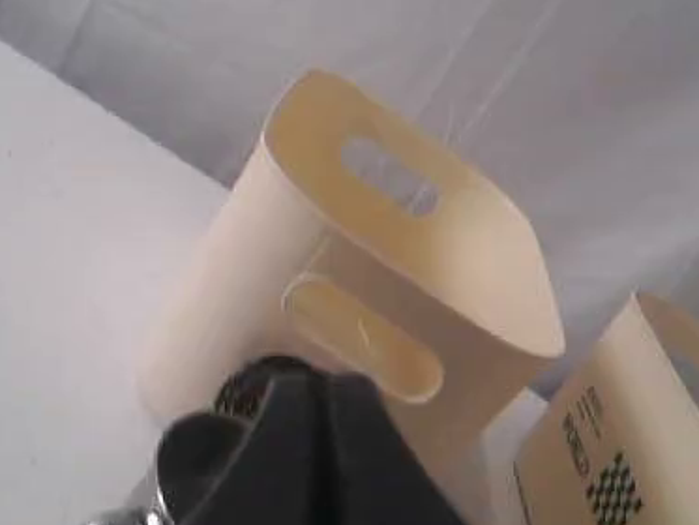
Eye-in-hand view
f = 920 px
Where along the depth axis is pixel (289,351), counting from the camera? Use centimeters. About 42.7 cm.
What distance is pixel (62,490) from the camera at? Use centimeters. About 39.3 cm.
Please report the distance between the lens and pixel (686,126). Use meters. About 0.747 m.
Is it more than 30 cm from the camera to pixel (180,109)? Yes.
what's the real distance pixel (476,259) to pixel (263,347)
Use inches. About 8.8 in.
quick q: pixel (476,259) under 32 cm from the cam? No.
